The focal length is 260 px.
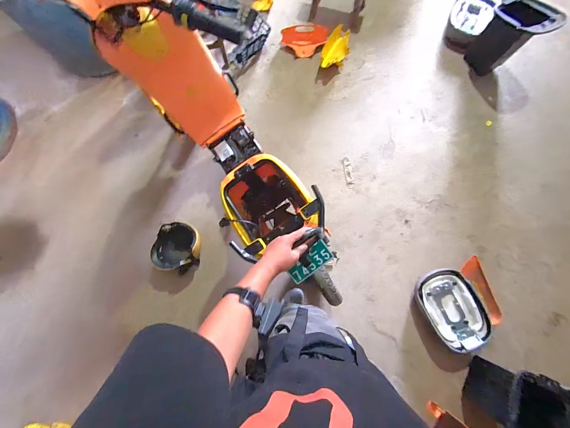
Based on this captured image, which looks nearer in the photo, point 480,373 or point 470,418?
point 480,373

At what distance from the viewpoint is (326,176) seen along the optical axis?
1.526 metres

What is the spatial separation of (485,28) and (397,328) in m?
1.899

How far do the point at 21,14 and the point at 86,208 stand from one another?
3.463 ft

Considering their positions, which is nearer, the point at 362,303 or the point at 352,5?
the point at 362,303

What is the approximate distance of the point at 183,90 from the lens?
3.810ft

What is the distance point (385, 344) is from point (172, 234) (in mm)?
1223

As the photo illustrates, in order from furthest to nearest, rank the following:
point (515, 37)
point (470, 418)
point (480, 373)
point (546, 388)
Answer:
point (515, 37), point (470, 418), point (480, 373), point (546, 388)

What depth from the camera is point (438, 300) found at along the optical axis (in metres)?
1.297

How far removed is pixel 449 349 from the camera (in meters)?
1.196

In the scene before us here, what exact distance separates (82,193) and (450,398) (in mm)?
2292

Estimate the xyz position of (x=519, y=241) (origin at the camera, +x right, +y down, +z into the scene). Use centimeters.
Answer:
(135.6, 15.7, 150.0)

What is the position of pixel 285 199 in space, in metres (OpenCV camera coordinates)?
(0.003, -0.068, 1.222)

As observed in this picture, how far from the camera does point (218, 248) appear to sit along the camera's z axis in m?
1.410

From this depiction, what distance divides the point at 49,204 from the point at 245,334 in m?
1.802

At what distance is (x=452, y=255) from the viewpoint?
1.439m

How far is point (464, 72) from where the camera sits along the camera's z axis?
5.330 feet

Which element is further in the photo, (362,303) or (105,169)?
(105,169)

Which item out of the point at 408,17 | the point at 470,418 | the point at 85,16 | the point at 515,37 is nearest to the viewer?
the point at 85,16

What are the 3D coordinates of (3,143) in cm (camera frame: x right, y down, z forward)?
(-165.6, -41.6, 152.2)

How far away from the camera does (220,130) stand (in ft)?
4.303

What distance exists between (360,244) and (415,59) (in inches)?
51.54

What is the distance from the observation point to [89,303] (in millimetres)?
1673
